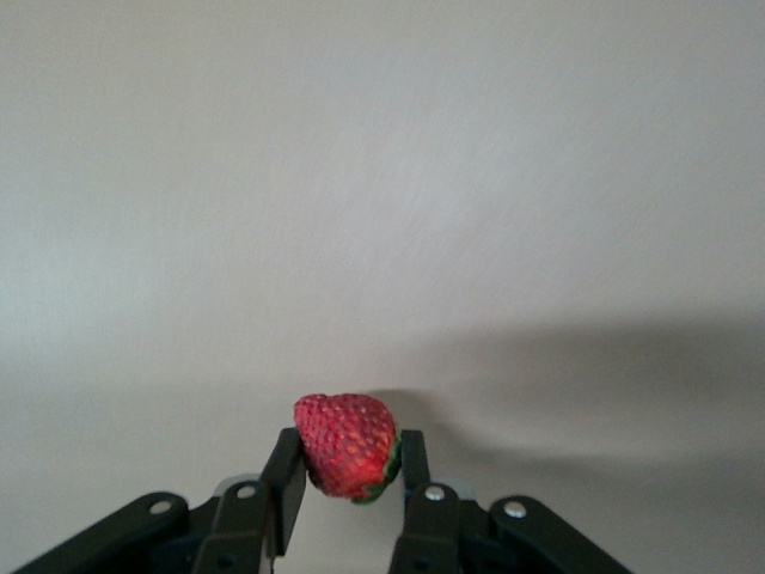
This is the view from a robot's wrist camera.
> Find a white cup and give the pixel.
no white cup in view
> Where in the image do you see a strawberry, and how far from the camera (in mm)?
(348, 445), 140 mm
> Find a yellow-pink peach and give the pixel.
not in the image
